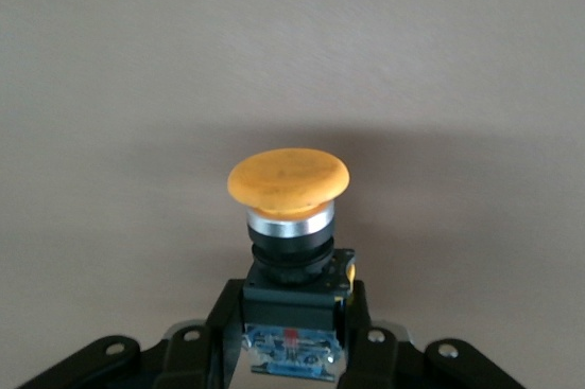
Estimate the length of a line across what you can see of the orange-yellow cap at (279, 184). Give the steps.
True span ~ 4.0 cm
Edges: (227, 184), (347, 184)
Span in the image = 347 - 227 = 120 px
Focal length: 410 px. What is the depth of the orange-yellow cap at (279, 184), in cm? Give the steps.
Distance from the camera = focal length * true span / span in the image = 410 * 4.0 / 120 = 13.7 cm
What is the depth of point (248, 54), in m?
0.212
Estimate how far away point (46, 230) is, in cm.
23.1
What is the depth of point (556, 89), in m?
0.207
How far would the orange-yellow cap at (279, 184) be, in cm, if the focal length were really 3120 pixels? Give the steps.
Distance from the camera = focal length * true span / span in the image = 3120 * 4.0 / 120 = 104.0 cm
